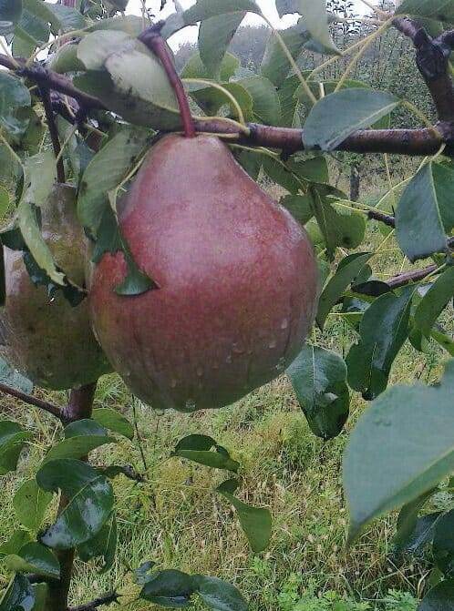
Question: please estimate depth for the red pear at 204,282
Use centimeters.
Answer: 38.1cm

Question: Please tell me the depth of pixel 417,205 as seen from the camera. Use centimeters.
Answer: 41.9cm

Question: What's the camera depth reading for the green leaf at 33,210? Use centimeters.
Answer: 40.7cm

